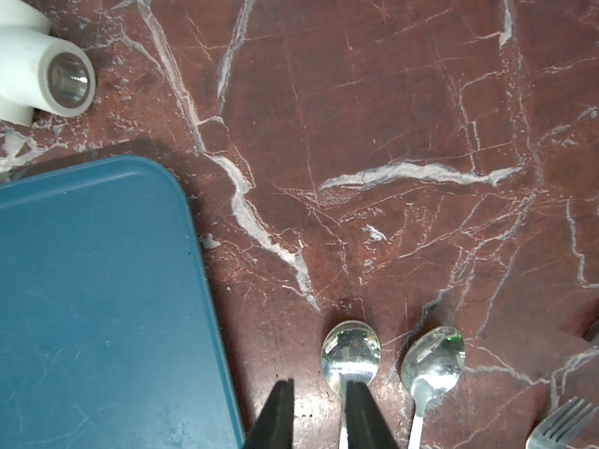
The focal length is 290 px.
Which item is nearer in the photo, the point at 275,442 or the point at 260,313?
the point at 275,442

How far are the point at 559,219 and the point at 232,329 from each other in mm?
224

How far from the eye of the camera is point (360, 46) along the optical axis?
189 mm

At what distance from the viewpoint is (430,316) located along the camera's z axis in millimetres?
187

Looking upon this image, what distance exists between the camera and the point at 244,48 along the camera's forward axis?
19.3 centimetres

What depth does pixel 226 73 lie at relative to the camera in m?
0.193

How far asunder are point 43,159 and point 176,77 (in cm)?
9.8

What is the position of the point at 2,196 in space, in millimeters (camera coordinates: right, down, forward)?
(-180, -15, 191)

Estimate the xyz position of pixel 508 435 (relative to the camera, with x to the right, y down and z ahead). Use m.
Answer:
(0.139, 0.130, 0.184)

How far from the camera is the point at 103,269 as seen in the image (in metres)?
0.191

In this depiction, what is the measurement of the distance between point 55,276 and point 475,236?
0.266 meters

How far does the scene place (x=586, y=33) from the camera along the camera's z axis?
0.595ft

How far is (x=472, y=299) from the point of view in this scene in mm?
185

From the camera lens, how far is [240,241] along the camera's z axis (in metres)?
0.192

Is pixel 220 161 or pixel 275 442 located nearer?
pixel 275 442

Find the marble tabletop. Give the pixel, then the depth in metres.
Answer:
[405, 107], 0.187 metres

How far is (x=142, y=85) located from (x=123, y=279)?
11.5 cm
